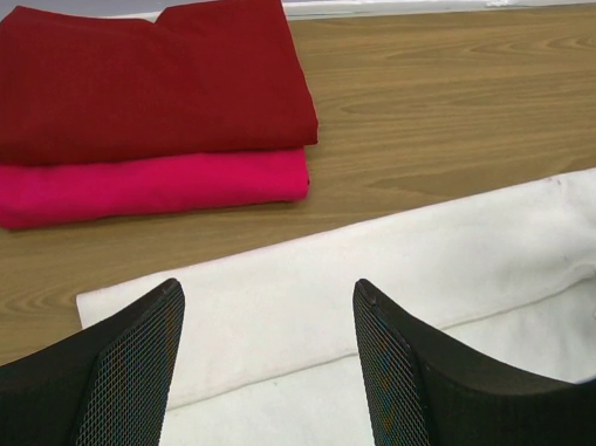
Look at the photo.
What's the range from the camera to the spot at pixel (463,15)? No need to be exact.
55 cm
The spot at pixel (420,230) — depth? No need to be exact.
40 cm
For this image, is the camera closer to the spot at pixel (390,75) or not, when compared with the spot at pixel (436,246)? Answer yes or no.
no
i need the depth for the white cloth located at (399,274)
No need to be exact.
38 cm
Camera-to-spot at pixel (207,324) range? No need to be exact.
35 cm
